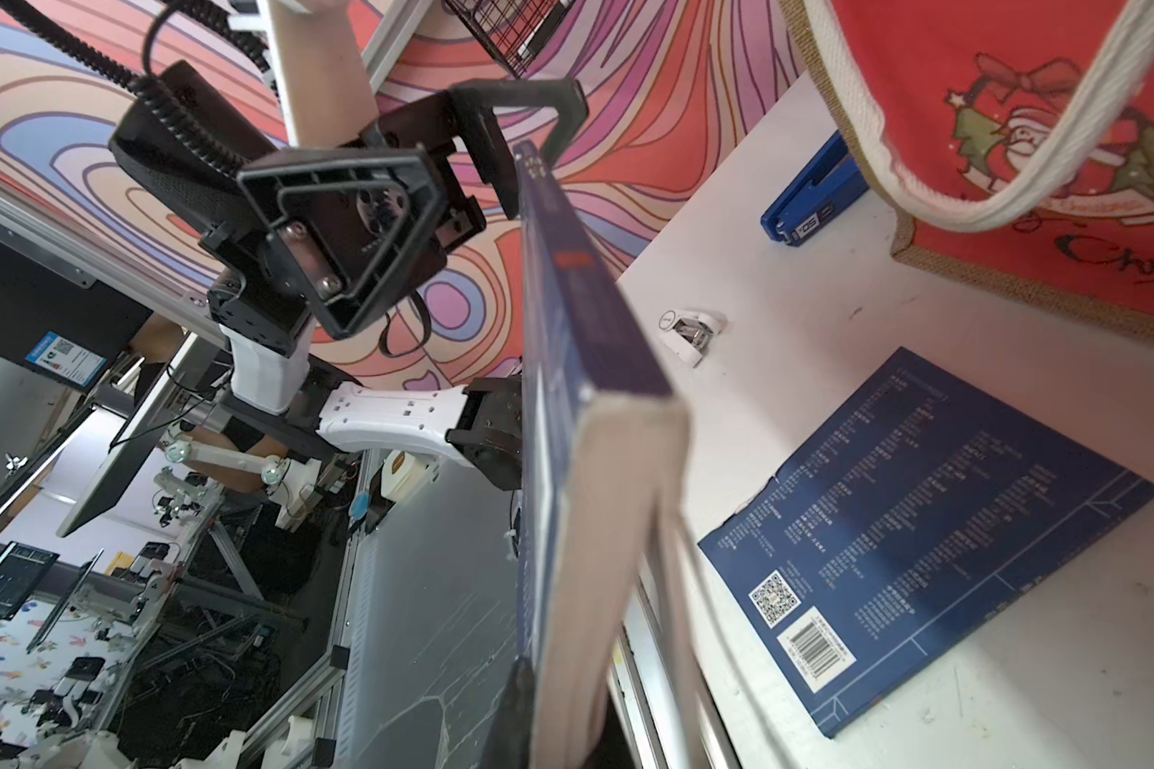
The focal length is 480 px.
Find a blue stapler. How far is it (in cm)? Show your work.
Location: (815, 194)
Endpoints: (795, 178), (838, 216)
Size in pixels = sqrt((838 - 795)**2 + (216 - 178)**2) = 57 px
Actual size ~ 5.1 cm
Distance from the camera = focal length * actual size / size in pixels = 480 * 5.1 / 57 = 42.9 cm
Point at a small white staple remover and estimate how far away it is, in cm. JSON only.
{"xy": [689, 332], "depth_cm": 48.0}
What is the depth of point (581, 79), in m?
0.604
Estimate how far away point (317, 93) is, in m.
0.212
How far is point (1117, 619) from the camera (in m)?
0.210
